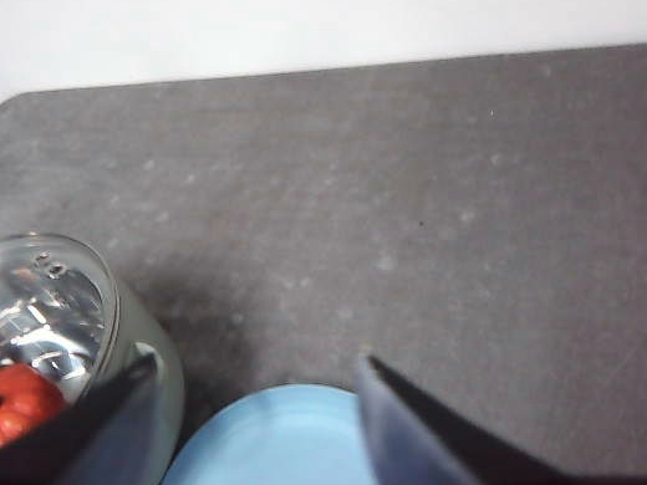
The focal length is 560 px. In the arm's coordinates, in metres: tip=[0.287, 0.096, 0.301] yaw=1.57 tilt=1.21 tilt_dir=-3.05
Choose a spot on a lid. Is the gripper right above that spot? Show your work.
Lid: pixel (31, 297)
Spot straight below the gripper: below the picture
Error right in the picture ~ -0.238 m
Error up in the picture ~ 0.242 m
Picture right, in the arm's axes = (cos(yaw), sin(yaw)) = (cos(1.57), sin(1.57)) = (0.001, 1.000)
Picture up, in the arm's axes = (-sin(yaw), cos(yaw)) = (-1.000, 0.001)
Move = error right * picture right + error up * picture up = -0.238 * (0.001, 1.000) + 0.242 * (-1.000, 0.001) = (-0.242, -0.238) m
New position = tip + move = (0.287, 0.096) + (-0.242, -0.238) = (0.045, -0.142) m
Length of the move = sqrt((-0.242)**2 + (-0.238)**2) = 0.339 m
Lined up (within 0.02 m)? 0.339 >= 0.02, so no
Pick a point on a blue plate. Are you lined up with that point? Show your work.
Blue plate: pixel (283, 452)
Spot straight below the gripper: below the picture
Error right in the picture ~ -0.048 m
Error up in the picture ~ 0.130 m
Picture right, in the arm's axes = (cos(yaw), sin(yaw)) = (cos(1.57), sin(1.57)) = (0.001, 1.000)
Picture up, in the arm's axes = (-sin(yaw), cos(yaw)) = (-1.000, 0.001)
Move = error right * picture right + error up * picture up = -0.048 * (0.001, 1.000) + 0.130 * (-1.000, 0.001) = (-0.130, -0.048) m
New position = tip + move = (0.287, 0.096) + (-0.130, -0.048) = (0.157, 0.048) m
Length of the move = sqrt((-0.130)**2 + (-0.048)**2) = 0.139 m
Lined up (within 0.02 m)? 0.139 >= 0.02, so no
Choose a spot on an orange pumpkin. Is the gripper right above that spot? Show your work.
Orange pumpkin: pixel (9, 399)
Spot straight below the gripper: below the picture
Error right in the picture ~ -0.223 m
Error up in the picture ~ 0.142 m
Picture right, in the arm's axes = (cos(yaw), sin(yaw)) = (cos(1.57), sin(1.57)) = (0.001, 1.000)
Picture up, in the arm's axes = (-sin(yaw), cos(yaw)) = (-1.000, 0.001)
Move = error right * picture right + error up * picture up = -0.223 * (0.001, 1.000) + 0.142 * (-1.000, 0.001) = (-0.142, -0.223) m
New position = tip + move = (0.287, 0.096) + (-0.142, -0.223) = (0.145, -0.127) m
Length of the move = sqrt((-0.142)**2 + (-0.223)**2) = 0.264 m
Lined up (within 0.02 m)? 0.264 >= 0.02, so no
